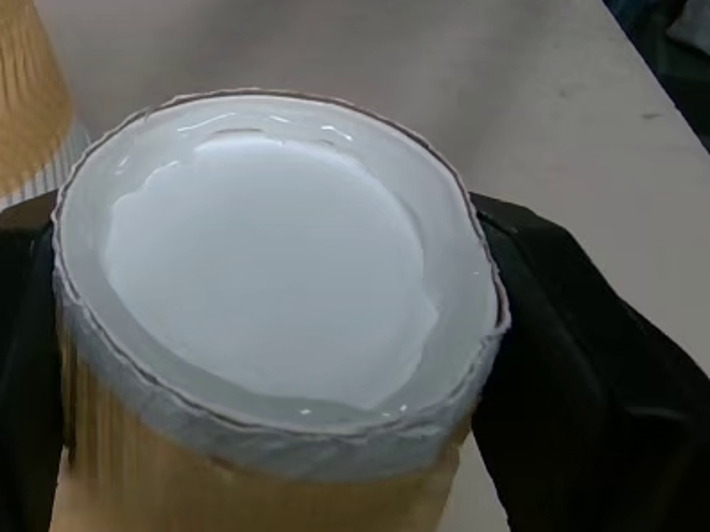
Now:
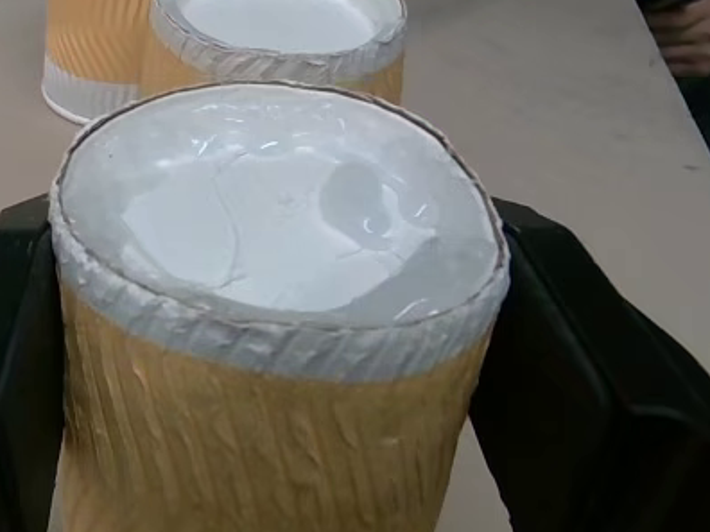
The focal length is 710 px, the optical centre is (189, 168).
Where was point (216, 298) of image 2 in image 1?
moved
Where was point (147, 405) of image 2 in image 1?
moved
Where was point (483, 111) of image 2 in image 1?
[405, 96]
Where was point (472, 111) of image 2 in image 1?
[393, 99]
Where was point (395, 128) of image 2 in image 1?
moved
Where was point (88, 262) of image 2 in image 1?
moved
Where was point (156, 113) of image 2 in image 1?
moved
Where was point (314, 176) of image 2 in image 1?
moved
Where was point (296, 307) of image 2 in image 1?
moved
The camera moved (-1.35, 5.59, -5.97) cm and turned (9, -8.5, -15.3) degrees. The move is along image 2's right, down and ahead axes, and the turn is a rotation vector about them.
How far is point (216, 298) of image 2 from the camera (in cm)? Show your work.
In image 1: it moved, so can't triangulate
Depth by eye ≈ 6.8 cm
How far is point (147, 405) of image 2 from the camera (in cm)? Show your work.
In image 1: it moved, so can't triangulate
Depth by eye ≈ 6.7 cm
